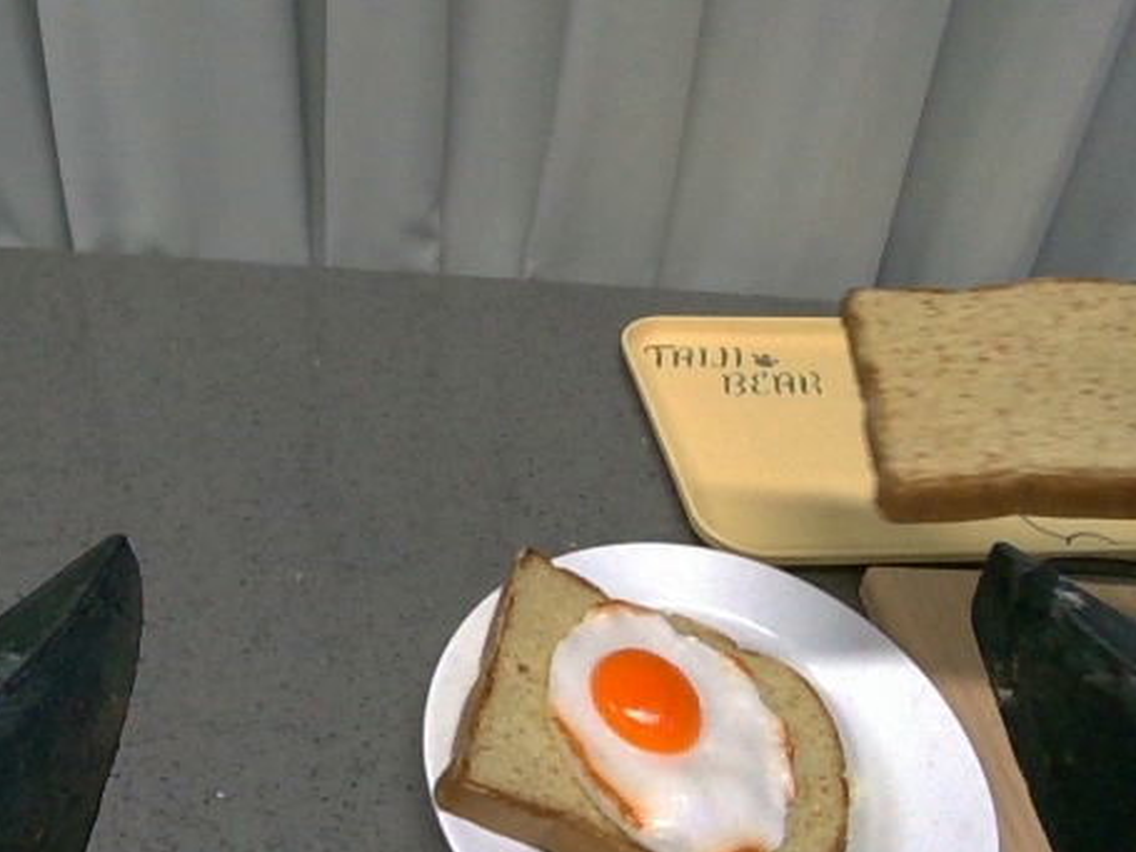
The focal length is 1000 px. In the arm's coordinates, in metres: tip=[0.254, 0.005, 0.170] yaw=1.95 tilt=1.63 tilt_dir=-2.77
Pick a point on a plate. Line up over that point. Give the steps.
Plate: pixel (910, 830)
Where the gripper would land: below the picture
Error right in the picture ≈ 0.158 m
Error up in the picture ≈ 0.159 m
Picture right, in the arm's axes = (cos(yaw), sin(yaw)) = (cos(1.95), sin(1.95)) = (-0.370, 0.929)
Picture up, in the arm's axes = (-sin(yaw), cos(yaw)) = (-0.929, -0.370)
Move = error right × picture right + error up × picture up = 0.158 × (-0.370, 0.929) + 0.159 × (-0.929, -0.370) = (-0.206, 0.088) m
Goal = tip + move = (0.254, 0.005) + (-0.206, 0.088) = (0.048, 0.093) m
Distance to move = √((-0.206)² + 0.088²) = 0.224 m
Lined up to begin with (within 0.02 m)? 0.224 ≥ 0.02, so no
